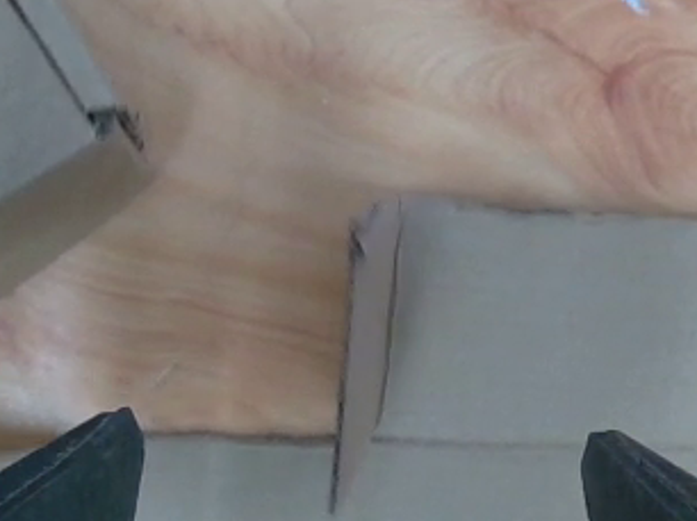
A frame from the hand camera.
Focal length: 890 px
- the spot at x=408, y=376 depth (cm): 21.8
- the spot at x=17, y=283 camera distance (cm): 19.8
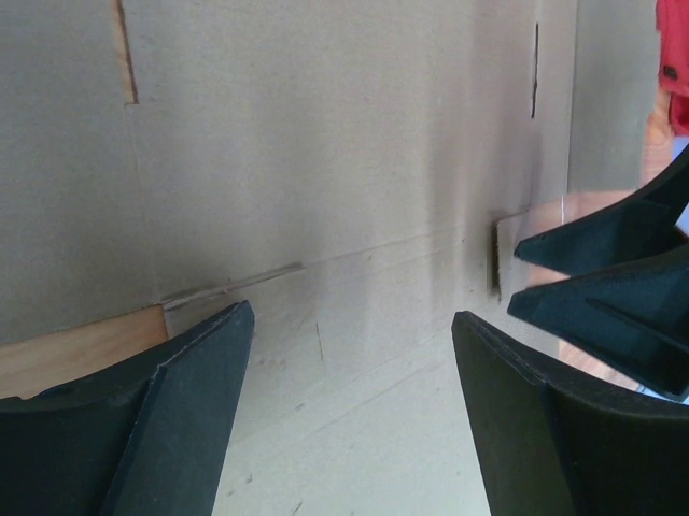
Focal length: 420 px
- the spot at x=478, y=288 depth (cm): 26.8
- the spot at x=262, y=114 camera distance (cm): 14.9
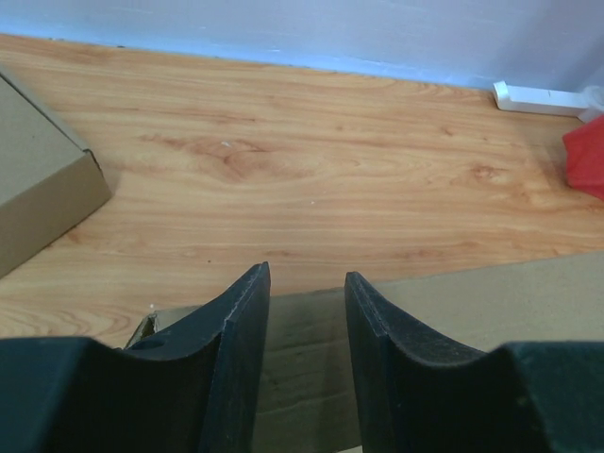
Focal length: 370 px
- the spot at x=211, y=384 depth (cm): 6.8
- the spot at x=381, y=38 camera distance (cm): 47.3
